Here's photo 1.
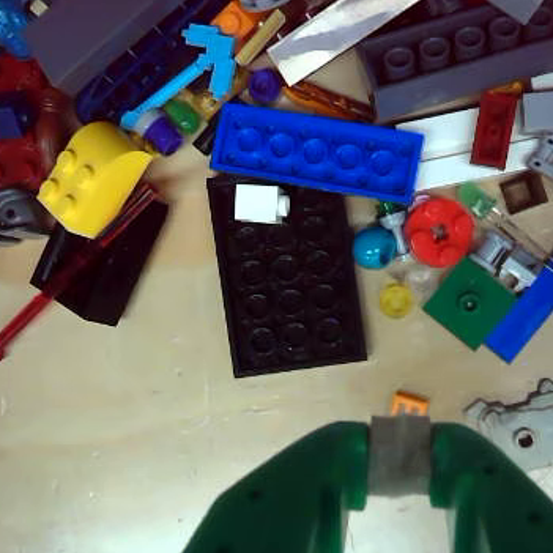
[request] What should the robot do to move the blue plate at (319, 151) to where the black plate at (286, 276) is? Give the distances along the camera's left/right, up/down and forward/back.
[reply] 0.012 meters left, 0.043 meters down, 0.010 meters forward
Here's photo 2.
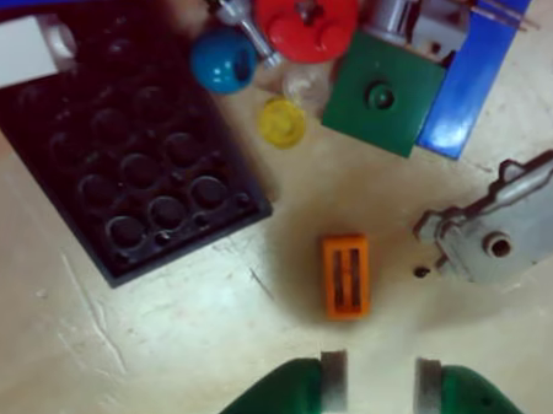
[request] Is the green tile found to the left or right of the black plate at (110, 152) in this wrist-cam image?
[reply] right
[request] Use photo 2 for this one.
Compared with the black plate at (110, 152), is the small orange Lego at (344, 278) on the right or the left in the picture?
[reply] right
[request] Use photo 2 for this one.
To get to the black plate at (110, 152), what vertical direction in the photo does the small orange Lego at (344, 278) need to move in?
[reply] up
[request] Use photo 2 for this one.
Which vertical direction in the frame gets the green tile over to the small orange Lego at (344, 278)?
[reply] down
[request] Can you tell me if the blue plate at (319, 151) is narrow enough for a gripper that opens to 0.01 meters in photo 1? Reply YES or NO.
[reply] NO
